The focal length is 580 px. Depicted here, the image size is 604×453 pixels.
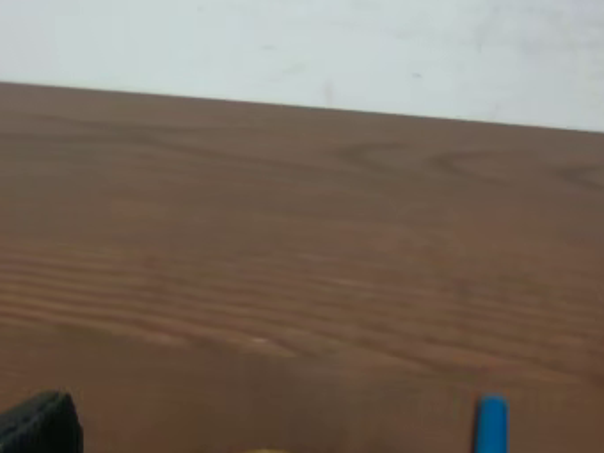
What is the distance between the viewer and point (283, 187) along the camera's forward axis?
474 millimetres

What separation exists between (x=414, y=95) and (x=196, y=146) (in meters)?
0.221

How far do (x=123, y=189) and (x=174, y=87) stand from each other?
7.44 inches

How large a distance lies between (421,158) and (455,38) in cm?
12.6

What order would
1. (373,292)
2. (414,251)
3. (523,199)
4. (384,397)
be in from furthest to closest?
(523,199)
(414,251)
(373,292)
(384,397)

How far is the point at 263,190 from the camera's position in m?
0.469

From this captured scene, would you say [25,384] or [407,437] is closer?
[407,437]

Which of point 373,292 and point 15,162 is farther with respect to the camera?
point 15,162

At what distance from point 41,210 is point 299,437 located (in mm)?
279

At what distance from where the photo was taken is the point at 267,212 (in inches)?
17.47

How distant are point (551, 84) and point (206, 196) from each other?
34.7 centimetres

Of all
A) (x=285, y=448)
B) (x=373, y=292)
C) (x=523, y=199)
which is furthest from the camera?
(x=523, y=199)

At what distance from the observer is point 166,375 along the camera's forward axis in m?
0.310

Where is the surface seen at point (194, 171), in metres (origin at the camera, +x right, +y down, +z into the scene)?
(-0.089, -0.046, 0.493)

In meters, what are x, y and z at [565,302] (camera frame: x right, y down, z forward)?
(0.169, 0.049, 0.357)

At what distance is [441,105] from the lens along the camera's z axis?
0.575 metres

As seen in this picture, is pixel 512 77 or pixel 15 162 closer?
pixel 15 162

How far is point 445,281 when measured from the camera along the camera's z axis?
0.374m

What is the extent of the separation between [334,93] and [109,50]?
237mm

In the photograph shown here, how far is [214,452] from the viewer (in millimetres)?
272

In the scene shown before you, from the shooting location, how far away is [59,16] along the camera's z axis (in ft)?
1.965

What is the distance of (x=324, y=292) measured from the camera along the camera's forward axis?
0.366 m

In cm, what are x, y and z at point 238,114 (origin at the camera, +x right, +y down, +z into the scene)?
(-6.3, -11.4, 59.2)
